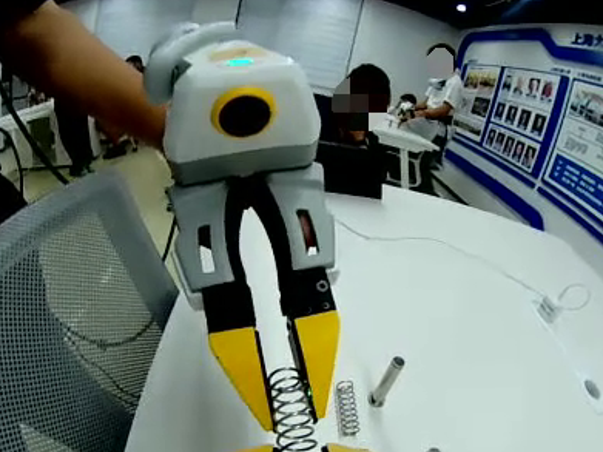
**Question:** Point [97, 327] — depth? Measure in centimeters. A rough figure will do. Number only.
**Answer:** 25

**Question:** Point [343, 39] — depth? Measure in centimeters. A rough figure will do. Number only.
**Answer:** 406

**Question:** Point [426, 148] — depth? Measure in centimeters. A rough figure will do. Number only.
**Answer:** 214

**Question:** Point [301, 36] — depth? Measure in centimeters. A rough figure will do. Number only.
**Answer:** 402

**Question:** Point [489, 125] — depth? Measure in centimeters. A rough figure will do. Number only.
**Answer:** 324

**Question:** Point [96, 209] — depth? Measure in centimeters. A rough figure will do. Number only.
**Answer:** 27

